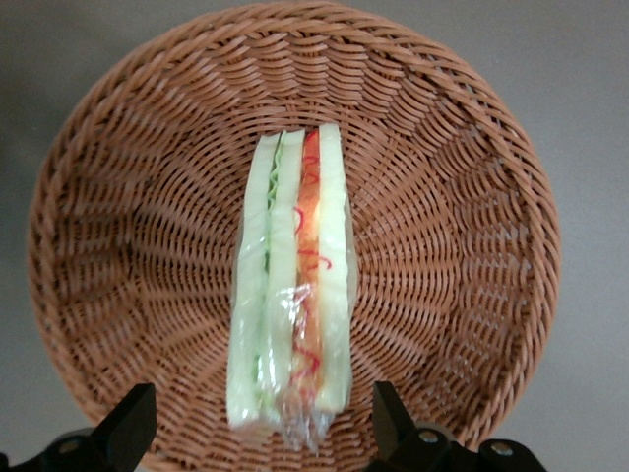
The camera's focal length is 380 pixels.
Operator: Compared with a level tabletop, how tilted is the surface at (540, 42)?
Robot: 0 degrees
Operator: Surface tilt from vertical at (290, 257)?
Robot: 45 degrees
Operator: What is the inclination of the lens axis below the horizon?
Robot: 79 degrees
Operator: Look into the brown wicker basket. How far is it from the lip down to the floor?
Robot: 0.047 m
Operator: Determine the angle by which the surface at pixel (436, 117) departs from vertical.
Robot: 28 degrees
